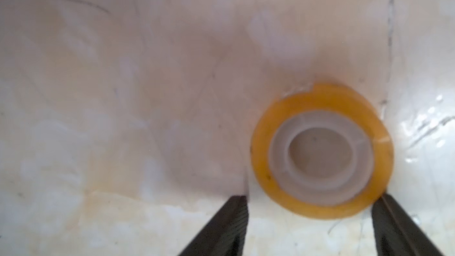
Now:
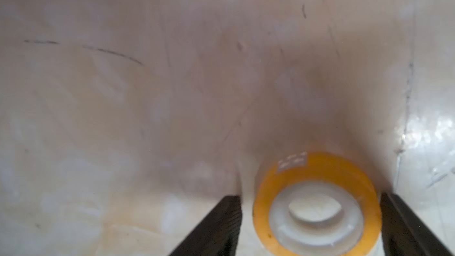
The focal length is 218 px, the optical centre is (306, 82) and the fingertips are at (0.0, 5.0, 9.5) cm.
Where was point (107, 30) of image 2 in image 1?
out of view
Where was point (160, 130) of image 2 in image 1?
[133, 87]
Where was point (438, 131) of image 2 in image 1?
[425, 77]
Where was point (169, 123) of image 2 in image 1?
[142, 78]
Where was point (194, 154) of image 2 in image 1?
[169, 112]
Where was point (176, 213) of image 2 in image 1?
[155, 178]
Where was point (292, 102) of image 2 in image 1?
[267, 49]
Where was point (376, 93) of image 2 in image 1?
[355, 36]
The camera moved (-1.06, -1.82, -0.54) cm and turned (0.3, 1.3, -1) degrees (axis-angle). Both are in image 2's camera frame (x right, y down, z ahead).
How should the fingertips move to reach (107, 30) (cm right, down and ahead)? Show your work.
Same point in image 1: out of view, so can't triangulate
Estimated depth ≈ 8.1 cm
Right of the camera = (x − centre x) × depth ÷ focal length = (107 − 306) × 8.1 ÷ 218 = -7.4 cm
Down from the camera = (y − centre y) × depth ÷ focal length = (30 − 82) × 8.1 ÷ 218 = -1.9 cm
From the fingertips = (right, down, depth) − fingertips = (-7.4, -1.9, 8.1) − (0.0, 5.0, 9.5) = (-7.4, -6.9, -1.4) cm
Between the fingers? no
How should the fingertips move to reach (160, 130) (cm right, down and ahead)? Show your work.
Same point in image 1: (133, 87)
Lens distortion: small
Corrected for the turn = (133, 87) rotated by (-0.3, -1.3, 1) degrees = (125, 85)
Parallax in y = 85 − 130 = -45 px
Pixels from centre = 85 − 82 = 3 px
Depth = (focal length × move down − pixels from centre × move ahead) ÷ parallax = (218 × (-1.82) − 3 × (-0.54)) ÷ (-45) = (-396.76 − (-1.62)) ÷ (-45) = -395.14 ÷ (-45) = 8.8 cm
Right of the camera = (x − centre x) × depth ÷ focal length = (160 − 306) × 8.8 ÷ 218 = -5.9 cm
Down from the camera = (y − centre y) × depth ÷ focal length = (130 − 82) × 8.8 ÷ 218 = 1.9 cm
From the fingertips = (right, down, depth) − fingertips = (-5.9, 1.9, 8.8) − (0.0, 5.0, 9.5) = (-5.9, -3.1, -0.7) cm
Between the fingers? no
